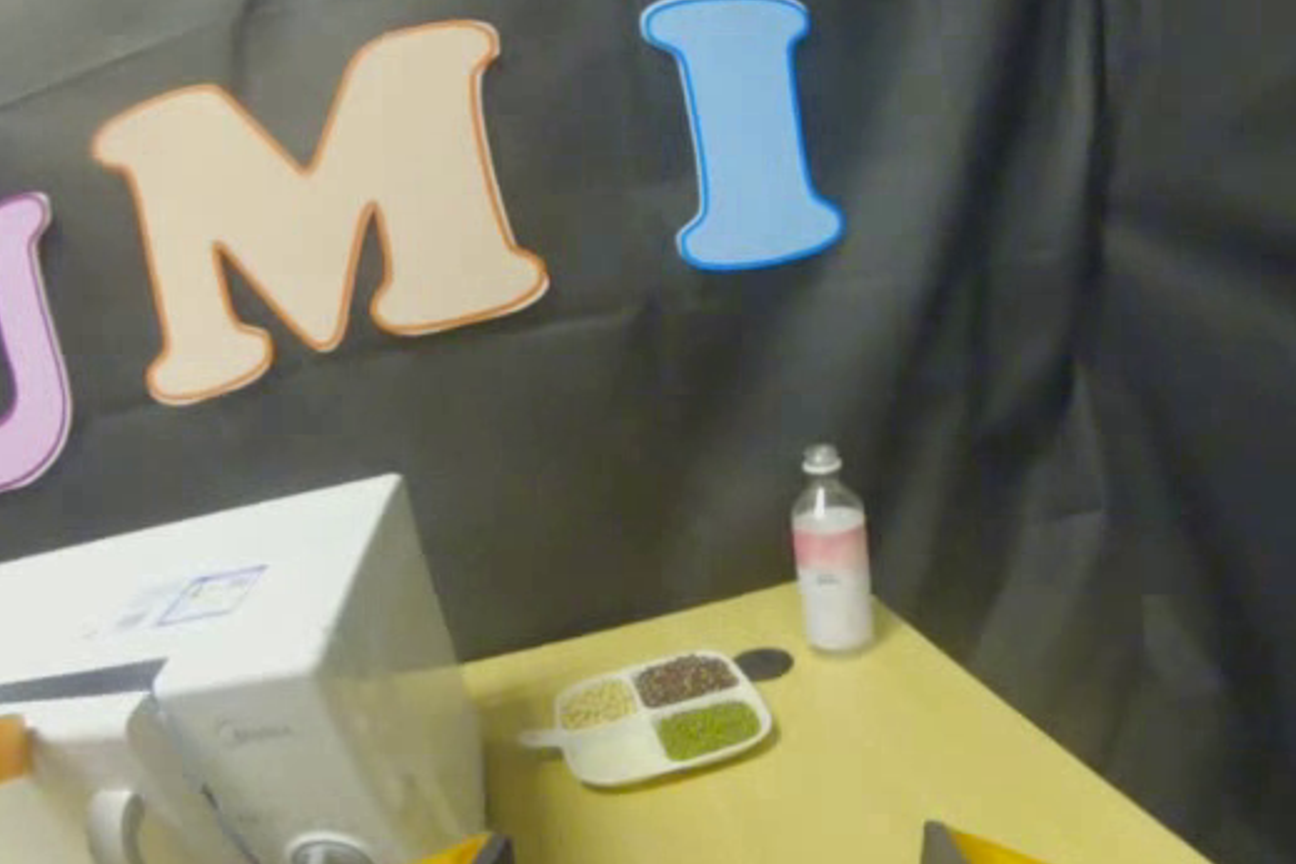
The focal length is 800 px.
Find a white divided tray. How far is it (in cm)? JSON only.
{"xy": [640, 715], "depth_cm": 57.5}
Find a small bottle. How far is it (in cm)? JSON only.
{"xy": [830, 515], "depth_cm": 58.5}
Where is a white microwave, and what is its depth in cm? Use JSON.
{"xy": [218, 652], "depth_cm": 26.6}
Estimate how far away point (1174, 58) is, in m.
0.542
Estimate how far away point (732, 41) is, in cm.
58.3
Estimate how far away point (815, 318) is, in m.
0.691
